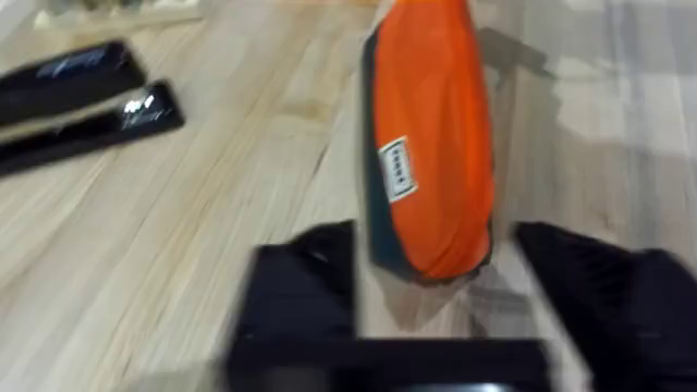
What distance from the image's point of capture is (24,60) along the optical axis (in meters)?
0.312

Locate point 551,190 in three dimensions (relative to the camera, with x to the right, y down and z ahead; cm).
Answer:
(15.3, -0.7, 29.4)

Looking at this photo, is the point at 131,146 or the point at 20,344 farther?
the point at 131,146

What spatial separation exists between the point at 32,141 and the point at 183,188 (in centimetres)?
10.2

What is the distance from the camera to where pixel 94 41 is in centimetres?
32.9

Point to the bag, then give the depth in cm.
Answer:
[433, 152], 19.8 cm

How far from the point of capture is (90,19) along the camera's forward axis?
32.0cm

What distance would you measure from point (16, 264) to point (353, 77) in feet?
0.867

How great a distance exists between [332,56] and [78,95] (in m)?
0.191

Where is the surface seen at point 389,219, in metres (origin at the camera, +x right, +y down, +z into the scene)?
(0.026, 0.011, 0.230)

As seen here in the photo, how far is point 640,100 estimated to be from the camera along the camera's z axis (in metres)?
0.346

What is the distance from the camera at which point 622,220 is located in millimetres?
287

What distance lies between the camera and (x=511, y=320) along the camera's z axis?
24.6 centimetres

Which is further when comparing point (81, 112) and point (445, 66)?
point (81, 112)

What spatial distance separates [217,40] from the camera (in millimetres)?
339

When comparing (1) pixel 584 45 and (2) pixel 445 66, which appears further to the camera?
(1) pixel 584 45

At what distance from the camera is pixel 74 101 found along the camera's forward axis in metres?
0.242

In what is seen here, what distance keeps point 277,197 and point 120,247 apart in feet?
0.333
